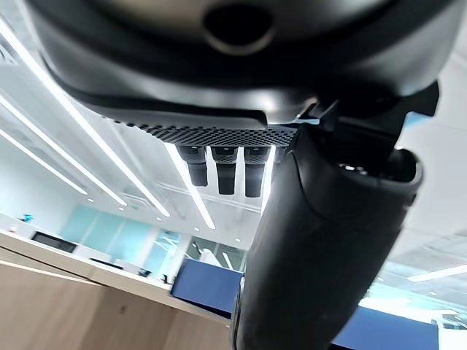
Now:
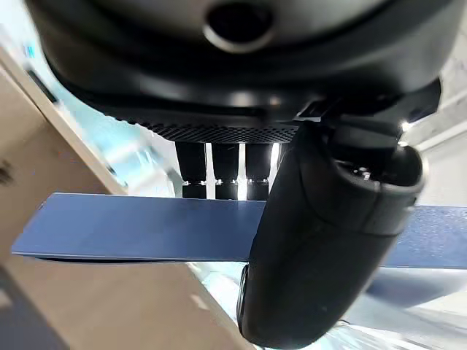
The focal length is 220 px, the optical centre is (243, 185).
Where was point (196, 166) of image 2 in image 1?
moved
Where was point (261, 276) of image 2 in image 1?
on the gripper
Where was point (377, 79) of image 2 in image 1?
on the gripper
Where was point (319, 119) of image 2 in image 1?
on the gripper
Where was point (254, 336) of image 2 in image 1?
on the gripper
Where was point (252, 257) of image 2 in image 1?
on the gripper
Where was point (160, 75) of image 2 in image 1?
on the gripper
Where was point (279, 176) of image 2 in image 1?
on the gripper
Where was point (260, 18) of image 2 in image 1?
on the gripper
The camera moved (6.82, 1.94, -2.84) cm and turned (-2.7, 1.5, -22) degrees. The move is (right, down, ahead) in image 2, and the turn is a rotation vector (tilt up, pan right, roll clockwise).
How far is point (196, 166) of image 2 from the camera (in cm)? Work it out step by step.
Same point in image 1: it moved, so can't triangulate
Estimated depth ≈ 13.5 cm
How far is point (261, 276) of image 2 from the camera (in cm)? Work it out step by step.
Same point in image 1: it moves with the camera, so can't triangulate
Estimated depth ≈ 7.3 cm
